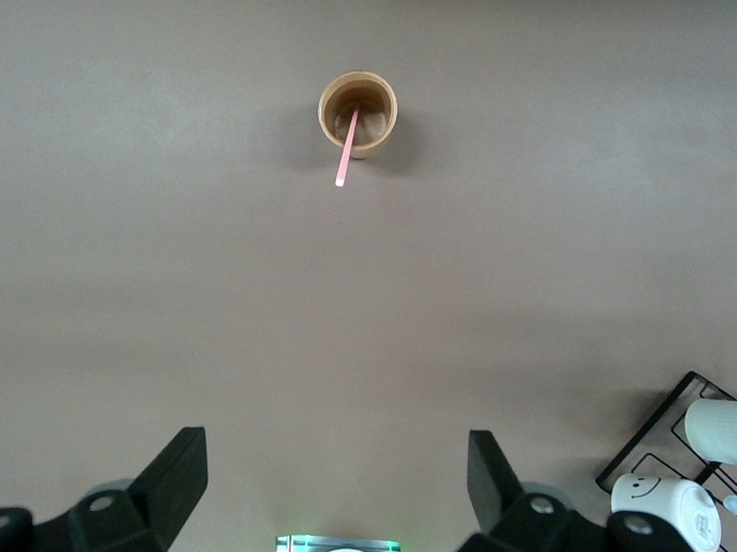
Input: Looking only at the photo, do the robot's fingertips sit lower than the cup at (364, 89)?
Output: Yes.
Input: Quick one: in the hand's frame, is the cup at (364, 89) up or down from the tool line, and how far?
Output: The gripper should go 23.2 centimeters up.
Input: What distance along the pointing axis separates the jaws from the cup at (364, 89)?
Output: I'd say 36.7 centimeters.
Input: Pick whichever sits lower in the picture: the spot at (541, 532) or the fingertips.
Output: In the picture, the spot at (541, 532) appears lower than the fingertips.
